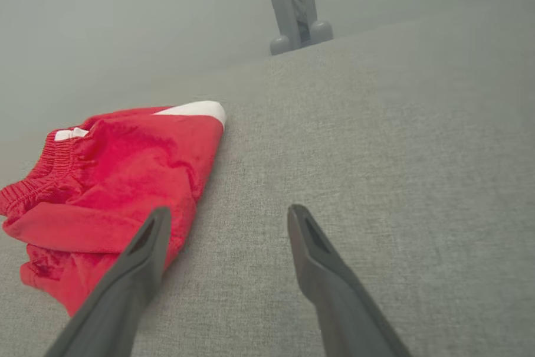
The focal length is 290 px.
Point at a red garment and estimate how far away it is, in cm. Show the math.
Pixel: (125, 168)
Edge pixels: (25, 242), (217, 143)
Apparent span = √((217 - 25)² + (242 - 143)²) = 216 px
Physical span ≈ 14.8 cm
Distance from the camera = focal length · physical span / apparent span = 290 · 14.8 / 216 = 19.9 cm
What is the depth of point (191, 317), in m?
0.158
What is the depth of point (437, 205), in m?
0.142
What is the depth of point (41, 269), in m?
0.208
